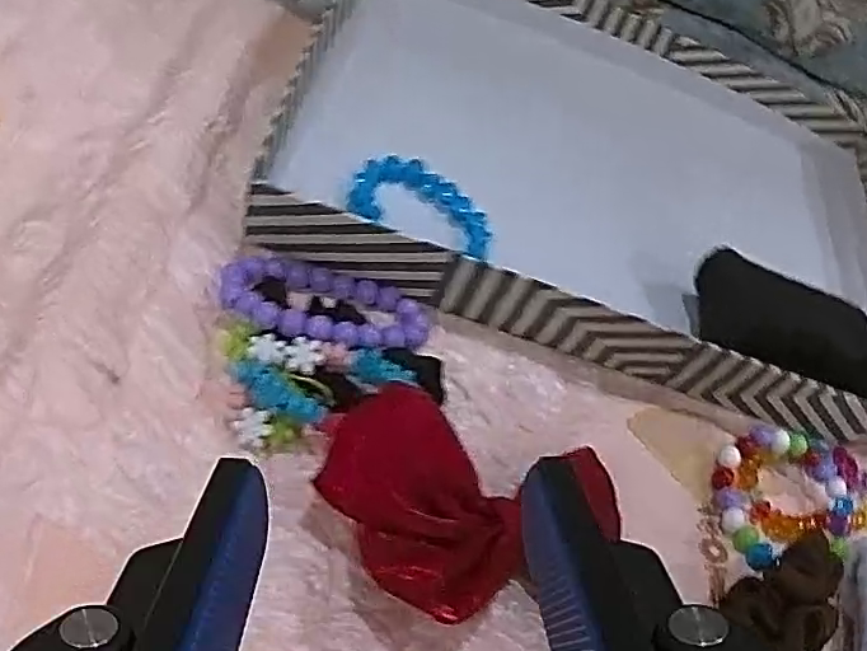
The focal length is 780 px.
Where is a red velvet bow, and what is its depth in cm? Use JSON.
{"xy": [443, 546], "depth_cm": 21.9}
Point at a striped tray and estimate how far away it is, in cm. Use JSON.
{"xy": [731, 385], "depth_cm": 29.6}
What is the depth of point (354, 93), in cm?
36.6
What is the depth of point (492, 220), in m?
0.340
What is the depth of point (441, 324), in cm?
29.7
